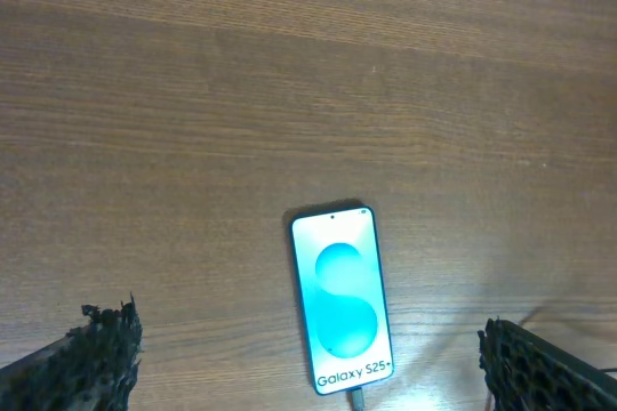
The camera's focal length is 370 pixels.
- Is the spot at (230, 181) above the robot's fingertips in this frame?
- Yes.
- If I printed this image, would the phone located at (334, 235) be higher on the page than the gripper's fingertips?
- Yes.
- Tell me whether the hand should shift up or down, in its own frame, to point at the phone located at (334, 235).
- It's down in the gripper's frame.
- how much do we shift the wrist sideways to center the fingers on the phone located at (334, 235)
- Best guess: 1.4 centimeters right.
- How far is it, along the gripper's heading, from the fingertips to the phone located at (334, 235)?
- The phone located at (334, 235) is 20.5 centimeters ahead.
